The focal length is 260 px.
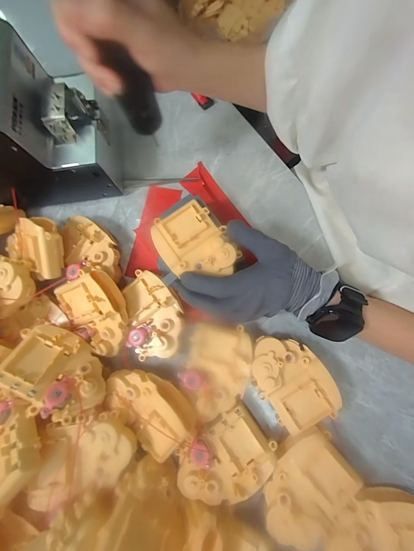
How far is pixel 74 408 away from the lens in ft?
0.824

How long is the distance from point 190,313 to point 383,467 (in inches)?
10.31

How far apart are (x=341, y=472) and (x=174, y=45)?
1.299 ft

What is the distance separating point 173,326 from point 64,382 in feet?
0.385

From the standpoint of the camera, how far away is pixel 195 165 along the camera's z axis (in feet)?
1.164

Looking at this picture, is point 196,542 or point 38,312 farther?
point 38,312

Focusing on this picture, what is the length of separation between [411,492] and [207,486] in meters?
0.212

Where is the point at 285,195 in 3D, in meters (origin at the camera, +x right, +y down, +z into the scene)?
(0.104, -0.108, 0.338)

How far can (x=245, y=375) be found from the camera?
0.281 m

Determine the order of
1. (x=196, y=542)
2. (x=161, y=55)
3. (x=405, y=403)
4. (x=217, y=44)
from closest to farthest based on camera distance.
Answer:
(x=161, y=55) < (x=217, y=44) < (x=196, y=542) < (x=405, y=403)

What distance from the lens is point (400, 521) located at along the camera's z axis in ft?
0.839

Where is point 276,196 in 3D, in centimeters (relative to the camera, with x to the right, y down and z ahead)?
(9.2, -10.6, 33.9)

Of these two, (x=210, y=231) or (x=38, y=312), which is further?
(x=38, y=312)

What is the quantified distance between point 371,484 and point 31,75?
561 mm

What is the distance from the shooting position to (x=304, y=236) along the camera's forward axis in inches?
13.09

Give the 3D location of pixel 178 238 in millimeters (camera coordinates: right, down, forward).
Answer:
(-31, -41, 278)

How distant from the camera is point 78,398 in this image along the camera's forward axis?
10.07 inches

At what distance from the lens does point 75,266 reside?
1.000ft

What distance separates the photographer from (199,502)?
0.883 feet

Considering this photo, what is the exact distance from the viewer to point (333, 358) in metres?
0.309

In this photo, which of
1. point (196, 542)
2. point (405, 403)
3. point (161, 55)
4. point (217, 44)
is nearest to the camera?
point (161, 55)

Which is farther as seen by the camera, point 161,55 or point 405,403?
point 405,403

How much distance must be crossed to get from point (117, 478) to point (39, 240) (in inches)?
9.89
